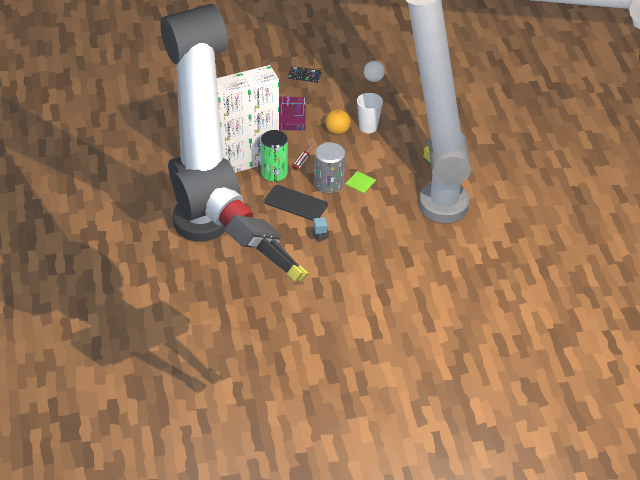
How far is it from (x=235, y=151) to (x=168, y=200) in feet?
0.68

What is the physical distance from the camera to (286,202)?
336.7 cm

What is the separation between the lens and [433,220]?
3338 millimetres

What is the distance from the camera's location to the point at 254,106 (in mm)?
3322

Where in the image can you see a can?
[329, 167]

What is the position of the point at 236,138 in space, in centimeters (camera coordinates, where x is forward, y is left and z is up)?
(337.1, 20.6, 25.1)

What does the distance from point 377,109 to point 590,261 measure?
0.68m

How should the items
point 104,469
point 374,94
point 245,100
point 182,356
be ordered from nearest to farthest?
1. point 104,469
2. point 182,356
3. point 245,100
4. point 374,94

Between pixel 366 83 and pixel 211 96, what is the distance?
94.3 centimetres

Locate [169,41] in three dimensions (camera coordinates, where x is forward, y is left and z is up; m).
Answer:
(2.876, 0.317, 0.418)

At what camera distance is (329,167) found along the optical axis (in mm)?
3339

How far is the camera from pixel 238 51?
3.79 metres

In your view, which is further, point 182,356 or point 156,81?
point 156,81

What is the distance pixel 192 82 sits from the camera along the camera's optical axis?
2.84m

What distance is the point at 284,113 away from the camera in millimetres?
3581

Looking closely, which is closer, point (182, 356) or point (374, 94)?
point (182, 356)

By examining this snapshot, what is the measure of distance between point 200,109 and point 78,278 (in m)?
0.60

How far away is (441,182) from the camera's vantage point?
3251 millimetres
